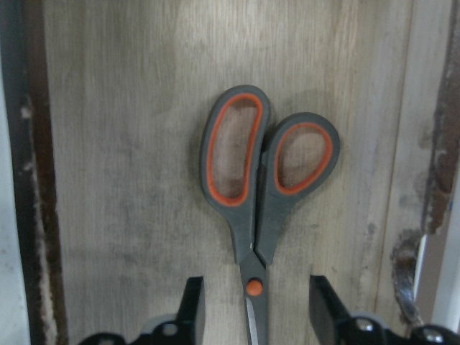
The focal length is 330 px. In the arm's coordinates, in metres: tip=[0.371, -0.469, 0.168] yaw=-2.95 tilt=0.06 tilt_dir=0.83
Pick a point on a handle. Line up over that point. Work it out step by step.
Handle: pixel (237, 208)
Going straight down, the gripper lands at: (254, 258)
Error right in the picture ≈ -0.010 m
Error up in the picture ≈ 0.033 m
Picture right, in the arm's axes = (cos(yaw), sin(yaw)) = (cos(-2.95), sin(-2.95)) = (-0.982, -0.190)
Picture up, in the arm's axes = (-sin(yaw), cos(yaw)) = (0.190, -0.982)
Move = error right × picture right + error up × picture up = -0.010 × (-0.982, -0.190) + 0.033 × (0.190, -0.982) = (0.016, -0.031) m
Goal = tip + move = (0.371, -0.469) + (0.016, -0.031) = (0.387, -0.500) m
Distance to move = √(0.016² + (-0.031)²) = 0.035 m
Lined up before the move (within 0.02 m)? 0.035 ≥ 0.02, so no
